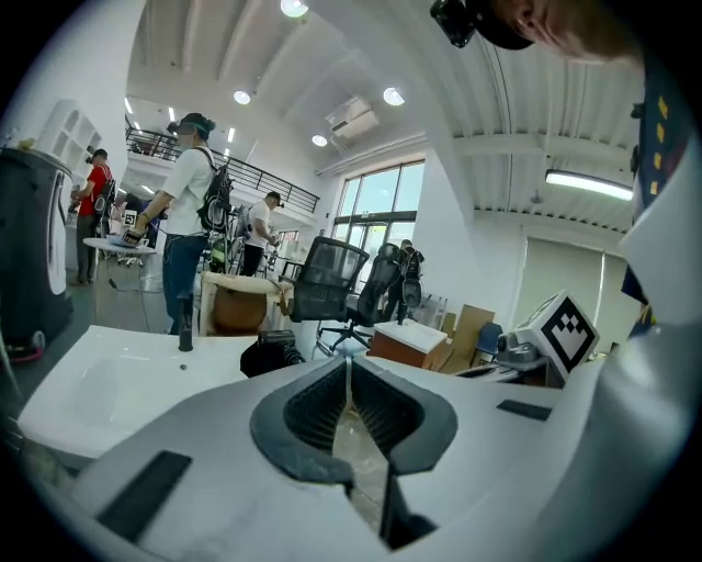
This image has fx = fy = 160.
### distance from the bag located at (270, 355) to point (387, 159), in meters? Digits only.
5.863

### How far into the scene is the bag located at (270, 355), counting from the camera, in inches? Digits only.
18.2

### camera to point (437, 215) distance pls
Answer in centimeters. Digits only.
345.8

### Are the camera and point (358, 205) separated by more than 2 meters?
Yes

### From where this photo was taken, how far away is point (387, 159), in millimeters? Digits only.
4522

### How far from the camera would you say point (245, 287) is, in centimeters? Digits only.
56.3

